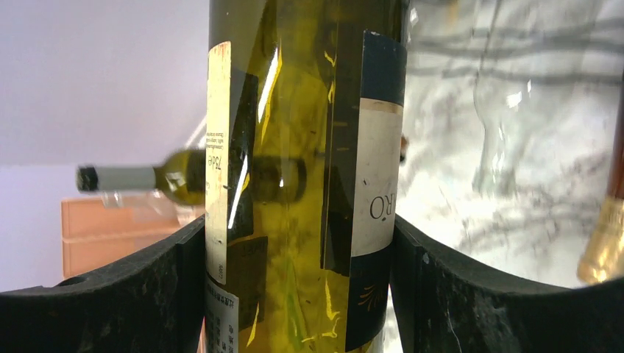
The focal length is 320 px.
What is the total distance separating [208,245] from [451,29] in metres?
0.335

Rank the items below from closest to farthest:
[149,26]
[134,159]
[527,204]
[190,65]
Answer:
[527,204], [149,26], [190,65], [134,159]

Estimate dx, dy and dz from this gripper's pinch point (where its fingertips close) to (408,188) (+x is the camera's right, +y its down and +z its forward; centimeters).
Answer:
(11.5, -0.7, 22.4)

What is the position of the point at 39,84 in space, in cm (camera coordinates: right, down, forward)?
(-45.9, -15.8, 52.8)

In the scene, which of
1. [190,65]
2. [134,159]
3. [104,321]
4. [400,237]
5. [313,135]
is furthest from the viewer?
[134,159]

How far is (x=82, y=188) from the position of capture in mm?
316

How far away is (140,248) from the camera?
75.2 cm

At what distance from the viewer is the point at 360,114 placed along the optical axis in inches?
3.64

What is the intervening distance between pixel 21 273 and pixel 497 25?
38.02 inches

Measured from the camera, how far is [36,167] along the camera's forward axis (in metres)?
0.774

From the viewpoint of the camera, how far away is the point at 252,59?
3.47 inches

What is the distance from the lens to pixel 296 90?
0.291 ft

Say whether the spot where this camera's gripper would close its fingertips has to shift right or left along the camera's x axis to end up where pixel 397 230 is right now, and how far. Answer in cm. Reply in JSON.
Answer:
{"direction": "right", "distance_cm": 3.6}

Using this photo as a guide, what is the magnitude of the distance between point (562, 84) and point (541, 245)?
138 mm

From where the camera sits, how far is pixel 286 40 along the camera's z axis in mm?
86

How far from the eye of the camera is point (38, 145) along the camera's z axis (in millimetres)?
698

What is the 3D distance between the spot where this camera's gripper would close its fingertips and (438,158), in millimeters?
246

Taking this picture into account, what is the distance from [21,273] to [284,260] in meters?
0.884

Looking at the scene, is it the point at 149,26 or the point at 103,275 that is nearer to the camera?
the point at 103,275

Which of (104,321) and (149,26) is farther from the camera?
(149,26)

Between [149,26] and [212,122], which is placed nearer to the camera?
[212,122]

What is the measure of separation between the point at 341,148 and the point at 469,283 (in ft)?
0.154

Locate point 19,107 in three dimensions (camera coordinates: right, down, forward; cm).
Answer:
(-52.9, -12.8, 56.8)

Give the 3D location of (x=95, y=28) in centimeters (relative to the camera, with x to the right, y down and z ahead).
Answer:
(-31.5, -21.7, 45.5)

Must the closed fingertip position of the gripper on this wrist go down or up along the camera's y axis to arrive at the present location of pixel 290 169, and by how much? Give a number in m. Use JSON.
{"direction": "up", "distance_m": 0.021}

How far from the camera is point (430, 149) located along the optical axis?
35.3 cm

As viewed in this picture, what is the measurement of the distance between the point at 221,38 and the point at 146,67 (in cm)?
55.9
